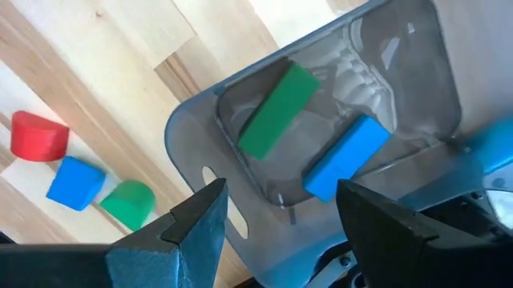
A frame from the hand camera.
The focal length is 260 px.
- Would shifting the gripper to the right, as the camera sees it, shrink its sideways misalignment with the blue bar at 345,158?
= yes
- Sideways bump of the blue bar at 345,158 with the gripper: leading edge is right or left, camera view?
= right
